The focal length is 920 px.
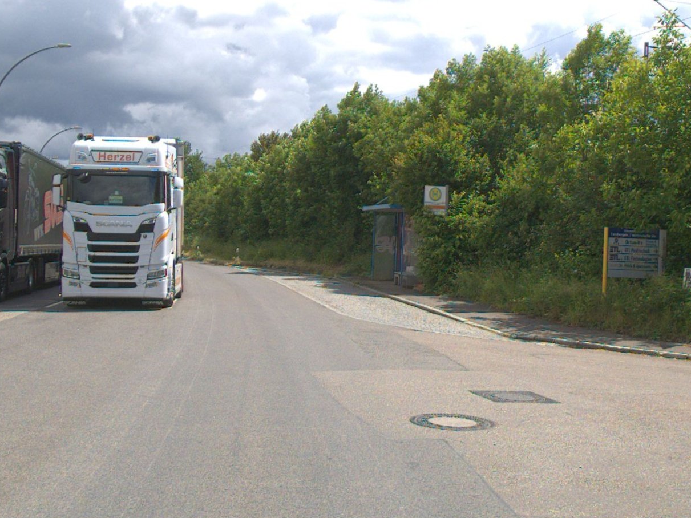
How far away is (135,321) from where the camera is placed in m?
18.4

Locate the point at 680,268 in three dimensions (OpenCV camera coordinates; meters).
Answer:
(7.37, 0.21, 20.22)

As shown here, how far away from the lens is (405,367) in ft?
40.3

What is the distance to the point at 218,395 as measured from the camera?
961cm

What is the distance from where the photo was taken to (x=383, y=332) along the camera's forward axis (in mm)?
17520

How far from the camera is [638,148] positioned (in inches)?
887

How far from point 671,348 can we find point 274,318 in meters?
8.08

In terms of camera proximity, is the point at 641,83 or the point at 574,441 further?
the point at 641,83

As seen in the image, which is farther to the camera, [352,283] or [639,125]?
[352,283]

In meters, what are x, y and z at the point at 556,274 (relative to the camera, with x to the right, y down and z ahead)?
(5.58, 0.38, 24.42)

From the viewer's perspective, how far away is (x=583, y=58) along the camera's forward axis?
2562 cm

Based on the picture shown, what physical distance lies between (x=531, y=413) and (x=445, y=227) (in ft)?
70.8

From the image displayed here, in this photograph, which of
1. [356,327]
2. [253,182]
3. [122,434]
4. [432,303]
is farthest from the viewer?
[253,182]

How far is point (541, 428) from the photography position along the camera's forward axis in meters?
8.12

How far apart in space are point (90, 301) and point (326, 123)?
2792cm

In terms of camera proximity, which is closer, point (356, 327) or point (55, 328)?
point (55, 328)

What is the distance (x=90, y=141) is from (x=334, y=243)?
2799 centimetres

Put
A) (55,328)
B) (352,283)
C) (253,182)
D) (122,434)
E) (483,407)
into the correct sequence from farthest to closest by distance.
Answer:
(253,182) → (352,283) → (55,328) → (483,407) → (122,434)

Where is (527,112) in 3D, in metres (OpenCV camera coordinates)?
(6.34, -4.85, 31.87)

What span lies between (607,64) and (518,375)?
16650mm

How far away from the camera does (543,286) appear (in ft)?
77.6

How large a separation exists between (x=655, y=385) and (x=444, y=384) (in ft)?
10.1

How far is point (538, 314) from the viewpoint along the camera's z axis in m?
22.2
